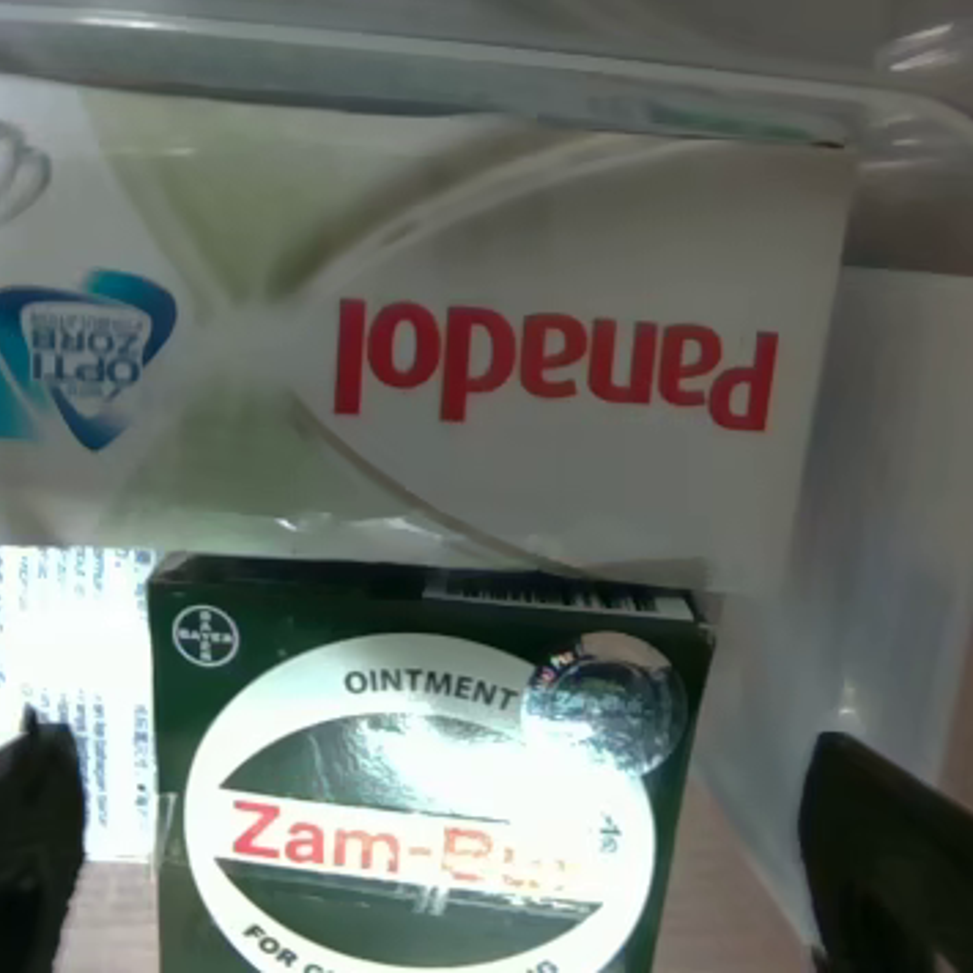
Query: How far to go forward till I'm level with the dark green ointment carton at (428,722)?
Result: 0.4 inches
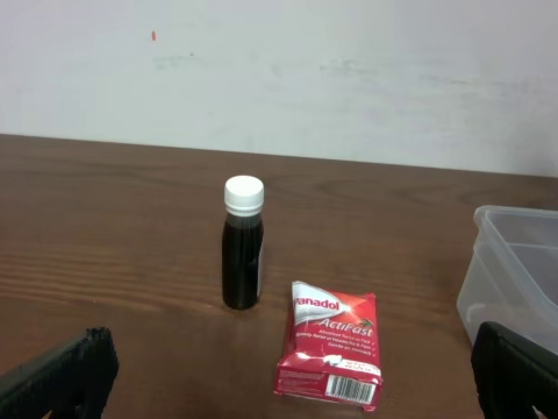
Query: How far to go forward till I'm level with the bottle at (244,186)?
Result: 7.5 inches
